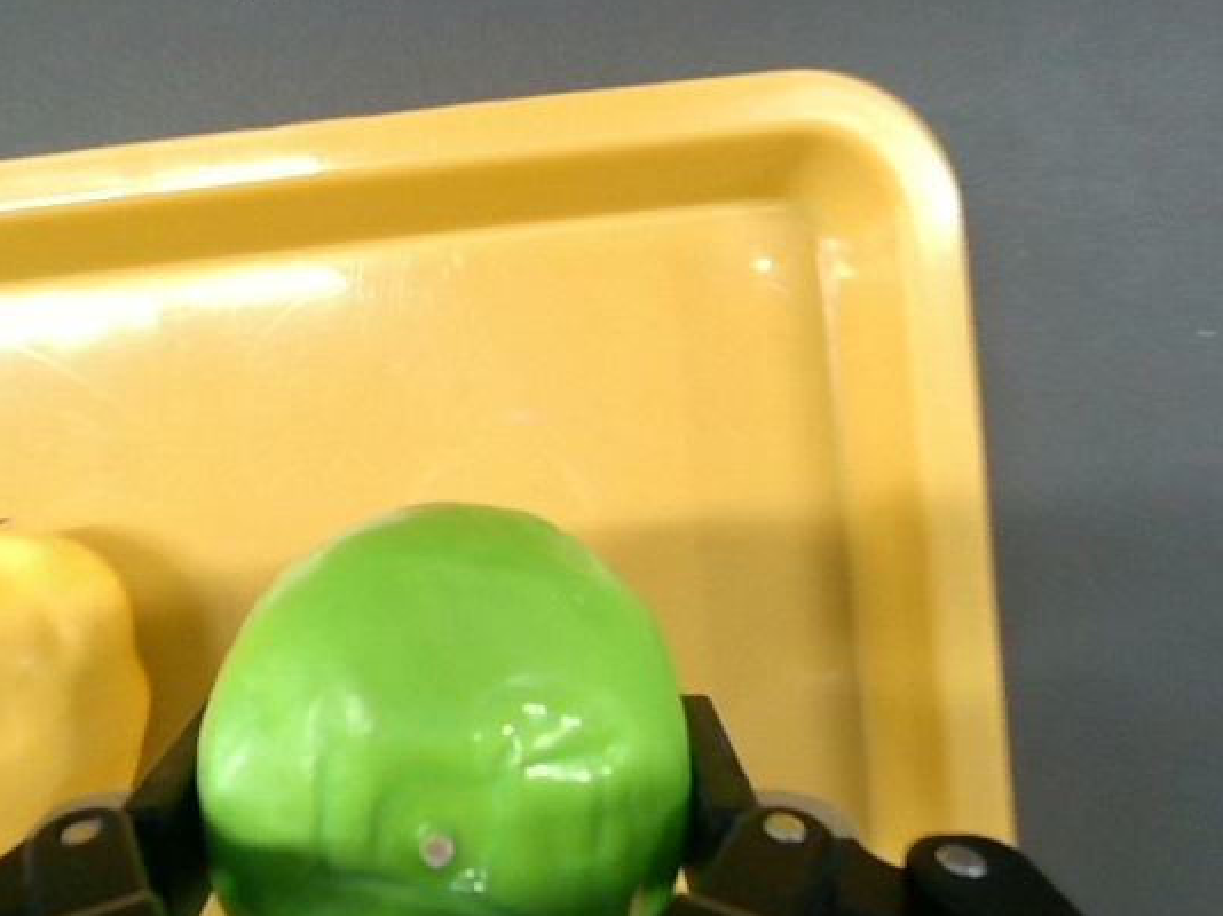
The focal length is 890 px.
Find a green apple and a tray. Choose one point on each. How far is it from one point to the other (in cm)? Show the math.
Green apple: at (443, 763), depth ≈ 11.7 cm
Tray: at (658, 317), depth ≈ 23.4 cm
Gap in the image plane ≈ 8.9 cm
Depth gap = 23.4 - 11.7 = 11.7 cm
Distance = √(gap in the image plane² + depth gap²) = √(8.9² + 11.7²) = 14.7 cm
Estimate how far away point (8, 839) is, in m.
0.194
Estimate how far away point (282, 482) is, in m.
0.238
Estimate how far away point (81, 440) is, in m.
0.238
